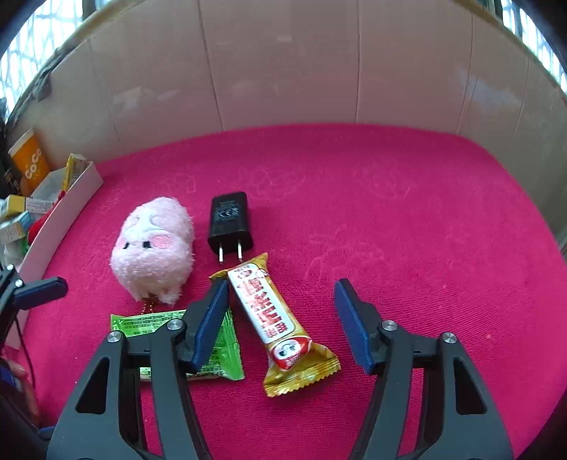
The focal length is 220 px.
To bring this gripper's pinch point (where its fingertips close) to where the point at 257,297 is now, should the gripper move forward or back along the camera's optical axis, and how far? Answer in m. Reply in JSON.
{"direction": "back", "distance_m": 0.024}

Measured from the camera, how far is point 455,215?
0.514 ft

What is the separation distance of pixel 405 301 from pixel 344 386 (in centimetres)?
6.5

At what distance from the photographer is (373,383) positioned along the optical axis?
8.9 centimetres

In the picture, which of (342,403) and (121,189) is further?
(121,189)

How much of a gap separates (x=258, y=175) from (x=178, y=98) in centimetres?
19.0

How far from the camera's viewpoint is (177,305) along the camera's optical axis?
129 millimetres

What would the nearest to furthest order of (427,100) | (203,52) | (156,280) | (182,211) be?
(156,280)
(182,211)
(203,52)
(427,100)

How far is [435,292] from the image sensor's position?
0.117m

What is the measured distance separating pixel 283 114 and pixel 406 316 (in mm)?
284

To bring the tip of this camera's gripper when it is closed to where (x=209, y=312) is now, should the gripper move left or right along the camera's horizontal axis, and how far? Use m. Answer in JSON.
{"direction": "left", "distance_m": 0.032}

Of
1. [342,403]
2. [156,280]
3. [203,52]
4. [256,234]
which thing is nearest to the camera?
[342,403]

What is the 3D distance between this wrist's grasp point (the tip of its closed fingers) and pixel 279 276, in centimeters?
1.2

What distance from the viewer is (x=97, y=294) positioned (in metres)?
0.136

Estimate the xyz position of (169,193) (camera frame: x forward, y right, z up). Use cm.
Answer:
(21.1, -11.9, 4.1)

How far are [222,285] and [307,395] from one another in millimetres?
75

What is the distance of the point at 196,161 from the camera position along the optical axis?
0.247m

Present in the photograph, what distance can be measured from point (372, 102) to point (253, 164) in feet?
0.651

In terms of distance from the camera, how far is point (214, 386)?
9.5cm

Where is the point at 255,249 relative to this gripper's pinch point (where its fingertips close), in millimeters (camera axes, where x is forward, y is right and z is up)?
(25, -19, 23)

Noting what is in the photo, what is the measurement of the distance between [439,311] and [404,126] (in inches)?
11.39

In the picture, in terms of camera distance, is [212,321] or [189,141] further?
[189,141]

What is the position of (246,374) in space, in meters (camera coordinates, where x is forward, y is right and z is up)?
(0.100, -0.019, -0.078)

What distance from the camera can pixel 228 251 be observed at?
0.498ft

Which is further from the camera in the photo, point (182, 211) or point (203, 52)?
point (203, 52)

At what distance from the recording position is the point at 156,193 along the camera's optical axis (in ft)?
0.703

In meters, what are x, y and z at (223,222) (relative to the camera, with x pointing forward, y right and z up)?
(0.146, -0.039, 0.006)
